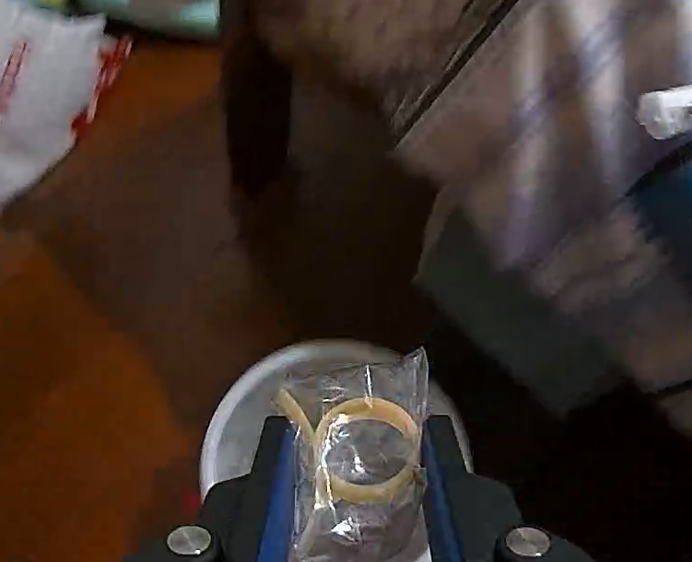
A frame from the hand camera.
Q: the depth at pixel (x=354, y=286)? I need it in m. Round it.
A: Roughly 0.65 m.
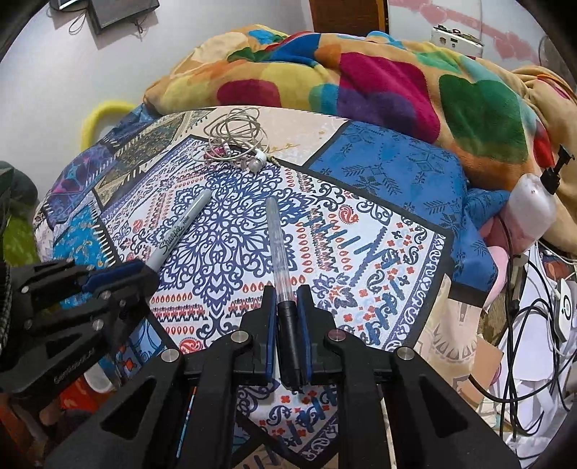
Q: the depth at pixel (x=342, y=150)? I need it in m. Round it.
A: Roughly 0.19 m.
